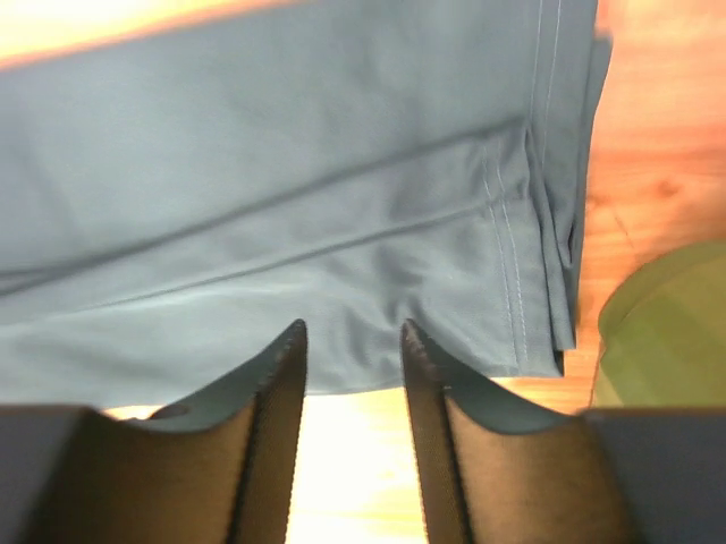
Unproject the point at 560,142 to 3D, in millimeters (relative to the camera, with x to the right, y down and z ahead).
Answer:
(89, -56, 192)

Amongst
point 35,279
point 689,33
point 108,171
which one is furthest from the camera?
point 35,279

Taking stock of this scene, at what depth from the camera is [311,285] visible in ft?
0.79

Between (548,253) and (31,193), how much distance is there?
271 millimetres

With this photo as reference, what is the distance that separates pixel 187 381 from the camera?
0.917 feet

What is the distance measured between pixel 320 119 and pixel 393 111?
0.03 m

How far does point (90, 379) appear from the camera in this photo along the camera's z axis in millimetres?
291

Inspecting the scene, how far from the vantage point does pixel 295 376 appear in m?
0.12

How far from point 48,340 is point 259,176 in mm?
187

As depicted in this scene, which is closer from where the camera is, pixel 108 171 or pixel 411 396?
pixel 411 396

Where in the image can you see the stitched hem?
(505, 227)

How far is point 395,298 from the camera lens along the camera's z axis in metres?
0.24

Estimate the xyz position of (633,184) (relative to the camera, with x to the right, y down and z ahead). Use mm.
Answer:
(124, -39, 196)

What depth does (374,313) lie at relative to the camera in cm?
24.3

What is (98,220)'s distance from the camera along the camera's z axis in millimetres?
235

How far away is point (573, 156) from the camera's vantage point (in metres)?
0.19

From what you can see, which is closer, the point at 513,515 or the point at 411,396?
the point at 513,515

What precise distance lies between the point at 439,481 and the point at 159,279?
8.17 inches
